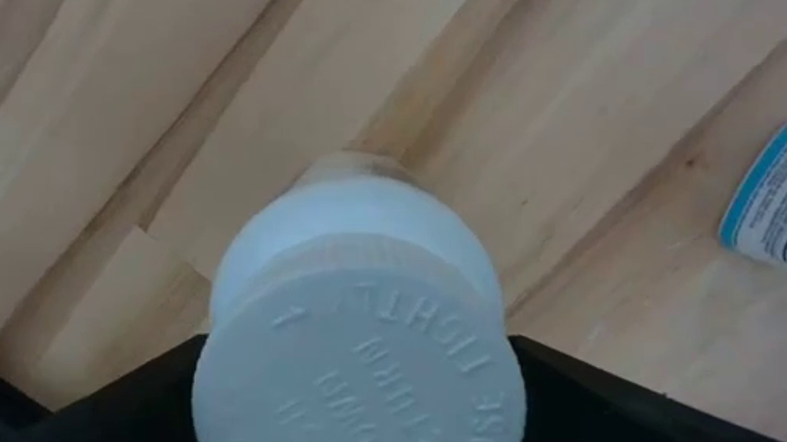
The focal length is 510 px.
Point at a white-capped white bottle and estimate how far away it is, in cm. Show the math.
Location: (356, 397)
Opposite edges: (211, 324), (525, 389)
Apparent size = sqrt((525 - 211)^2 + (389 - 324)^2) = 321 px
Real size ≈ 4.8 cm
Depth = focal length * real size / apparent size = 510 * 4.8 / 321 = 7.6 cm
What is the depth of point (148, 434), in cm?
7.2
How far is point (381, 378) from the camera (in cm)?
7.5
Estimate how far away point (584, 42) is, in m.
0.174
